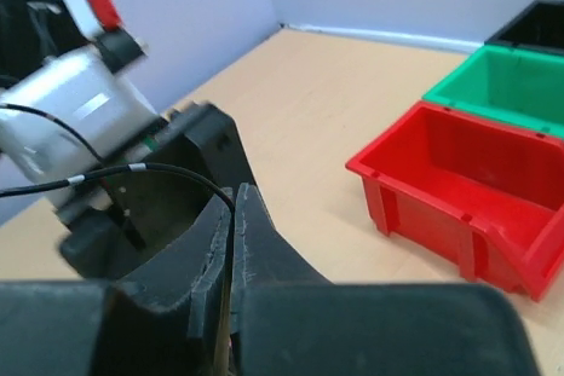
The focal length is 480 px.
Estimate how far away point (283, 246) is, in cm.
9.5
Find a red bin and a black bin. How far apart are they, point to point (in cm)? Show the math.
Red bin: pixel (498, 196), depth ≈ 45.8 cm
Black bin: pixel (557, 27), depth ≈ 57.0 cm
Difference across the image ≈ 23.0 cm
Depth difference = 57.0 - 45.8 = 11.2 cm
Straight-line distance = √(difference across the image² + depth difference²) = √(23.0² + 11.2²) = 25.6 cm
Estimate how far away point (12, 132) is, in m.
0.214
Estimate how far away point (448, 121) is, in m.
0.465
